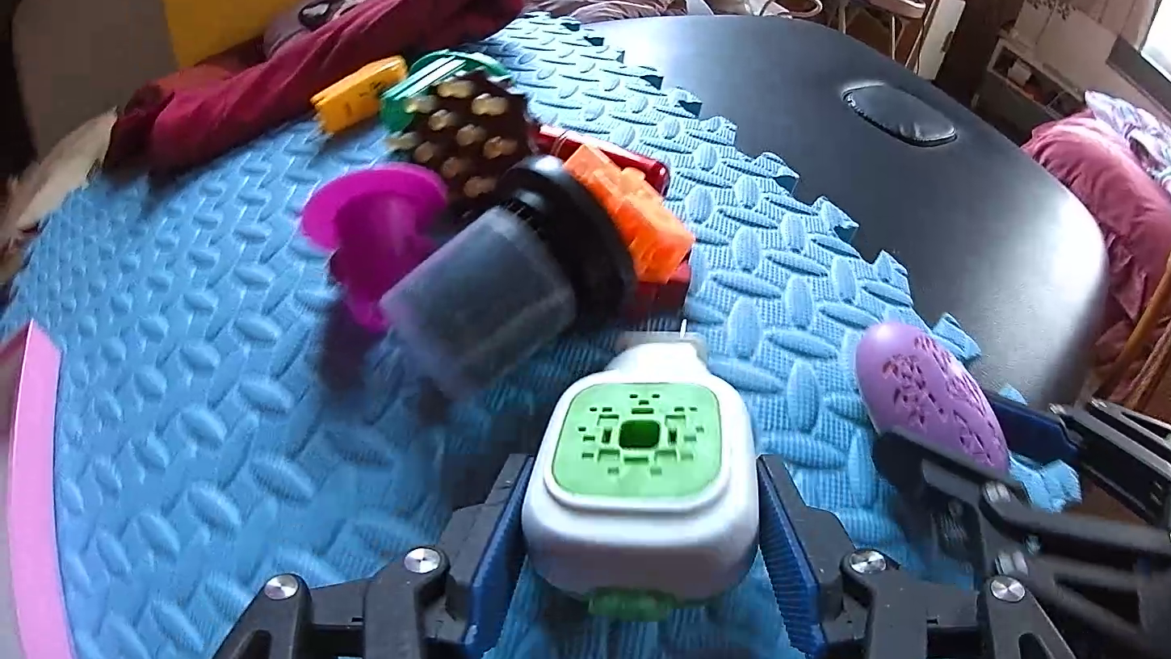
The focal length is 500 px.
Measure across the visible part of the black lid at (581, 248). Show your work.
True span ≈ 5.5 cm
Edges: (519, 162), (624, 306)
Span in the image = √((624 - 519)² + (306 - 162)²) = 178 px
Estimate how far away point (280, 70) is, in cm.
24.0
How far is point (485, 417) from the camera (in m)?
0.150
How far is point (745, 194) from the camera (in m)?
0.238
